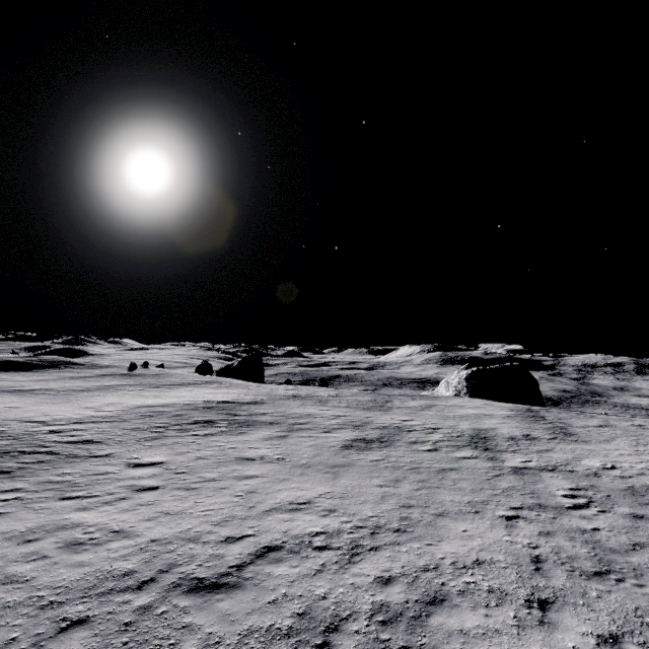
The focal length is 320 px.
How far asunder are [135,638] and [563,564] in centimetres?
978

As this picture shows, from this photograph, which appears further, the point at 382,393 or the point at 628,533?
the point at 382,393

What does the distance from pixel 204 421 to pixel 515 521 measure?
20520 millimetres

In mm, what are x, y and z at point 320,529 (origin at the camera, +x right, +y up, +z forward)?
(-105, -6056, 9570)

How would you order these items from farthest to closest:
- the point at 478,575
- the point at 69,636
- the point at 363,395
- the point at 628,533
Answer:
the point at 363,395, the point at 628,533, the point at 478,575, the point at 69,636

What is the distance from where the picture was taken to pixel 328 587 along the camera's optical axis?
23.4 feet

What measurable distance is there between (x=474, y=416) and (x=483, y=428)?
16.6 ft

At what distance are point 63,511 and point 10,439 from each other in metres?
11.9

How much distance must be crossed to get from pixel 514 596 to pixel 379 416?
71.9 ft

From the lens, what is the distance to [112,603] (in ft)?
21.1

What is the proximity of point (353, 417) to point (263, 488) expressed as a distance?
53.5 feet

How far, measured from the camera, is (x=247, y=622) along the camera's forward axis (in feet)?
20.1

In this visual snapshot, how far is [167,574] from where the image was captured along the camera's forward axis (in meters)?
7.38

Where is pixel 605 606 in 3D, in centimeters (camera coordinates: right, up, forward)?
(592, -595, 683)

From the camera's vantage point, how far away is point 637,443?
836 inches

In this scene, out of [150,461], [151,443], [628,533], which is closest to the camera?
[628,533]

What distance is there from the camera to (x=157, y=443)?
18188 mm

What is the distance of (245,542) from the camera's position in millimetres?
8797

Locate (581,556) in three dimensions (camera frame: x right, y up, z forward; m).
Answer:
(6.87, -6.19, 8.67)

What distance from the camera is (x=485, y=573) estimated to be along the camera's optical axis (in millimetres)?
7801

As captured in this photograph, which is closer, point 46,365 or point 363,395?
point 363,395

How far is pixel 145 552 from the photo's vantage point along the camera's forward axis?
820 cm
